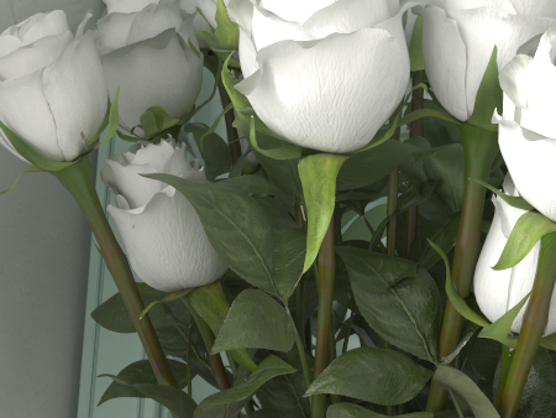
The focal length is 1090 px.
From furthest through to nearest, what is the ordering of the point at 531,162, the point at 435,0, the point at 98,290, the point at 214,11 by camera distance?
the point at 98,290 > the point at 214,11 > the point at 435,0 > the point at 531,162

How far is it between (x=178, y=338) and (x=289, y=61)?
22cm

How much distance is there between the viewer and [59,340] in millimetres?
649

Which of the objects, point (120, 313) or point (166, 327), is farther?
point (166, 327)

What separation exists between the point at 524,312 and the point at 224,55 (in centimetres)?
20

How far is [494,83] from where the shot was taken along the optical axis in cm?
38

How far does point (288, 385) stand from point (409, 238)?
0.09 m

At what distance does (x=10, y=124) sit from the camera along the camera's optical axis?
42 centimetres

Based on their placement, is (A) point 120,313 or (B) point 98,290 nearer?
(A) point 120,313

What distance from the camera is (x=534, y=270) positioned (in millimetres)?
389

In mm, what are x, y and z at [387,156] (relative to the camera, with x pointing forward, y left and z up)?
(439, -43, 21)

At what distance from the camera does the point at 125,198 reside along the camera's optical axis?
17.9 inches

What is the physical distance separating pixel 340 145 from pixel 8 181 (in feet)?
0.81

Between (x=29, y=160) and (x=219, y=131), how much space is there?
287mm

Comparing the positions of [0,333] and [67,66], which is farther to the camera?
[0,333]

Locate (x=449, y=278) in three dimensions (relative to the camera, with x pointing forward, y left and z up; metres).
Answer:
(0.42, -0.06, -0.03)

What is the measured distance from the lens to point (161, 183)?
44 centimetres

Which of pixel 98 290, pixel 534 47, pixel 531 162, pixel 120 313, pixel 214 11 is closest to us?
pixel 531 162

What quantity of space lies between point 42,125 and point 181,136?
163mm

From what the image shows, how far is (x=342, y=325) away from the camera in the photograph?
25.6 inches

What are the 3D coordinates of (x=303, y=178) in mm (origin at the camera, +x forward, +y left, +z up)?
(377, -8, 10)

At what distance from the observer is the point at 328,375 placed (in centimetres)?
41

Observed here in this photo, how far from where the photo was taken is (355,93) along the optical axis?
1.20 ft
